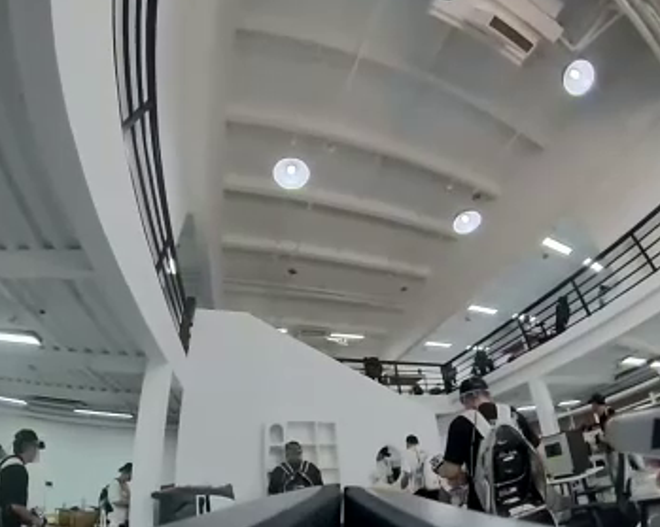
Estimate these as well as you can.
the depth at the point at (190, 231)? (in centimetres) A rough figure will do. Digits only.
532
Next, the distance between the point at (594, 238) and the point at (218, 297). (in centimetres) A rough figure will do. Digits only.
872
Taking depth into account, what's the distance between the point at (190, 231) and the point at (356, 399)? (in centimetres) A rough figure will do. Digits only.
433
distance camera the point at (218, 297)
(in centimetres) A rough figure will do. Digits only.
720
